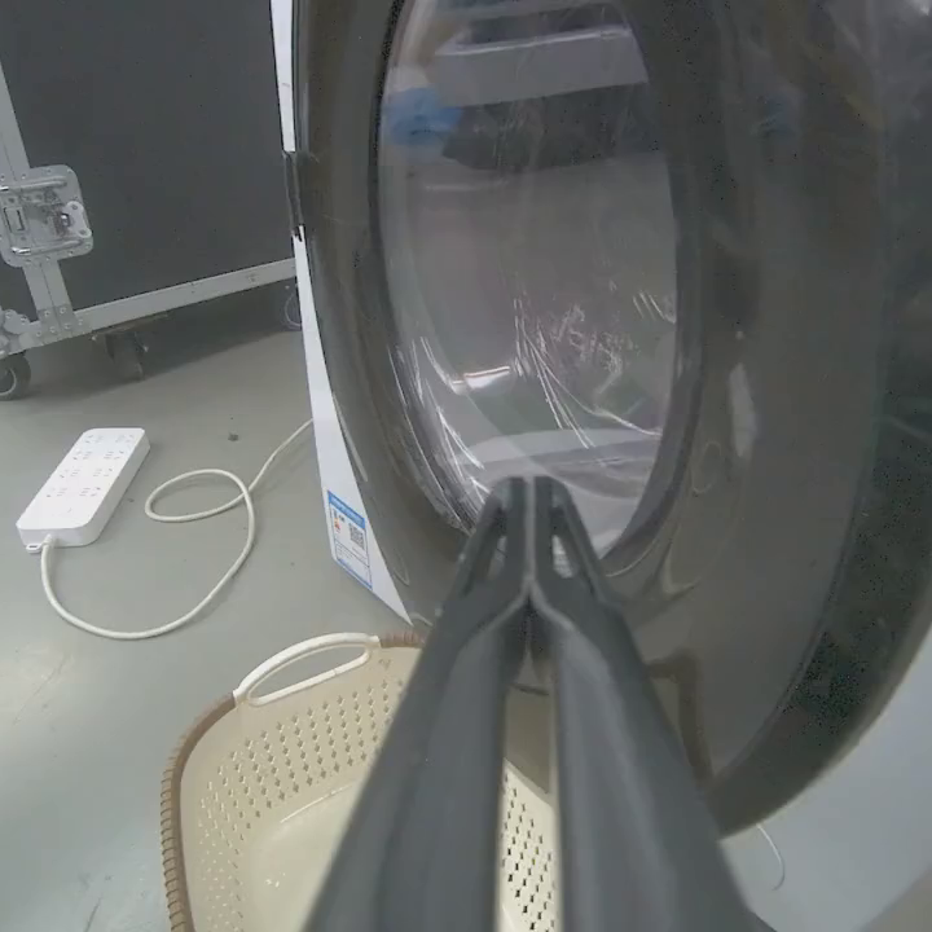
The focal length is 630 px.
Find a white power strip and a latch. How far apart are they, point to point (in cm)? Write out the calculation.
White power strip: at (66, 515), depth ~ 80.6 cm
Latch: at (36, 209), depth ~ 87.8 cm
Difference in the image plane ~ 44.2 cm
Depth difference = 87.8 - 80.6 = 7.2 cm
Total distance = sqrt(difference in the image plane**2 + depth difference**2) = sqrt(44.2**2 + 7.2**2) = 44.8 cm
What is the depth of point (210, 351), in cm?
127.7
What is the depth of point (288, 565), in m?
0.798
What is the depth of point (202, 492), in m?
0.905
